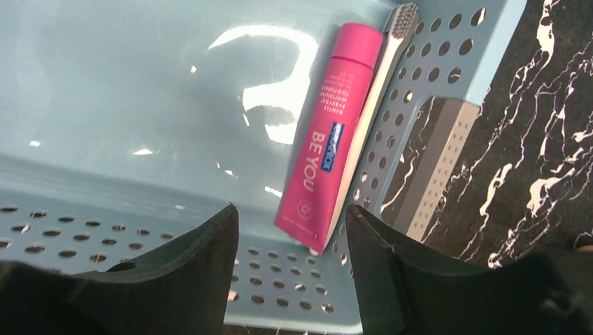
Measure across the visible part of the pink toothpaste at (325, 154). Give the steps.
Real span ≈ 14.8 cm
Edges: (299, 241), (364, 25)
Apparent span = √((364 - 299)² + (241 - 25)²) = 226 px
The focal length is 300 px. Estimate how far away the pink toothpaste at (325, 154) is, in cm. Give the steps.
Depth = focal length · real span / apparent span = 300 · 14.8 / 226 = 19.6 cm
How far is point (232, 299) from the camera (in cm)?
16.7
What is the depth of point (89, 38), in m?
0.176
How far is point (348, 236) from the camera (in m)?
0.140
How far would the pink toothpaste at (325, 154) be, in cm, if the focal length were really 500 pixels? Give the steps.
Depth = focal length · real span / apparent span = 500 · 14.8 / 226 = 32.7 cm
